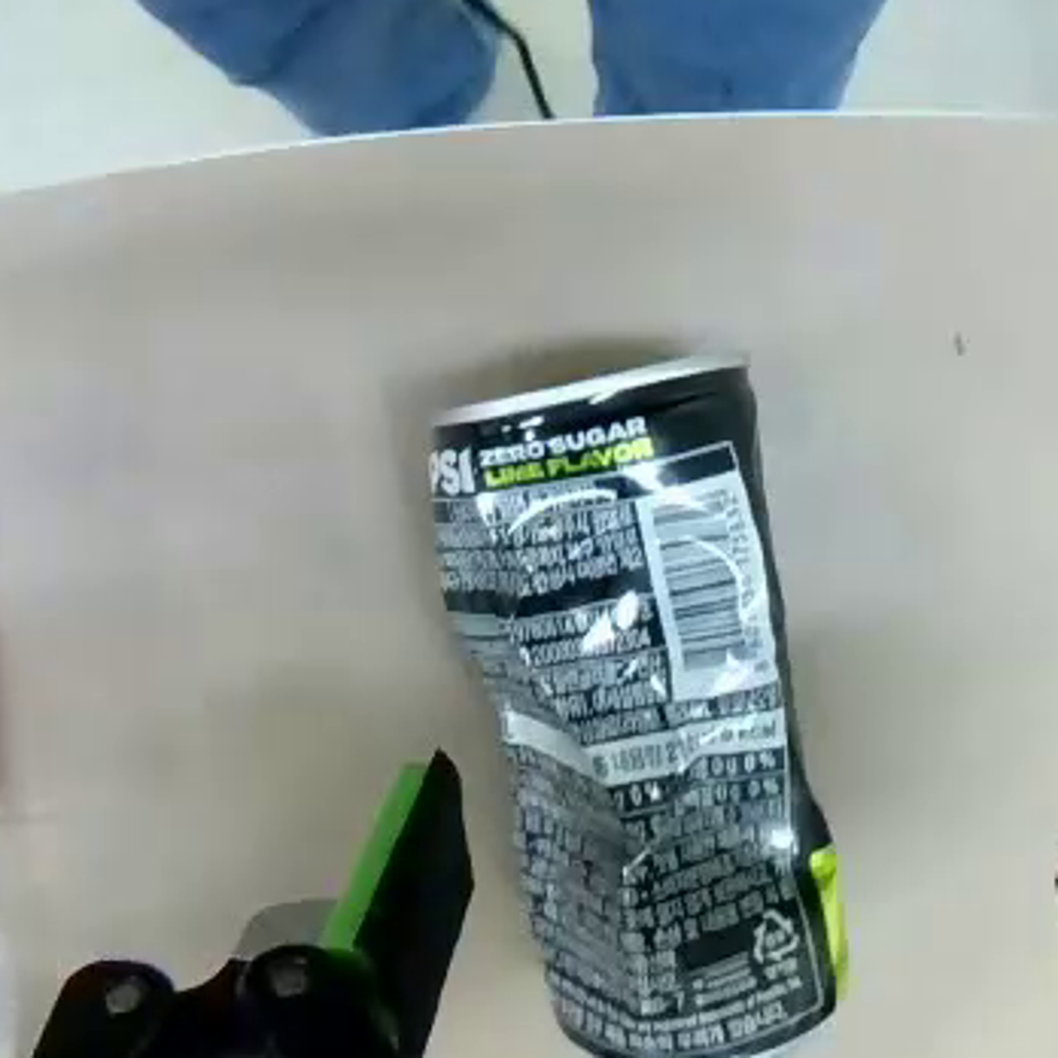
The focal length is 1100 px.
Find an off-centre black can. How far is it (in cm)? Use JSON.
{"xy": [621, 694], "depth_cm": 15.6}
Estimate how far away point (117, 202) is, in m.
0.176
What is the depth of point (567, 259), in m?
0.194
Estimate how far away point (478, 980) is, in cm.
20.2
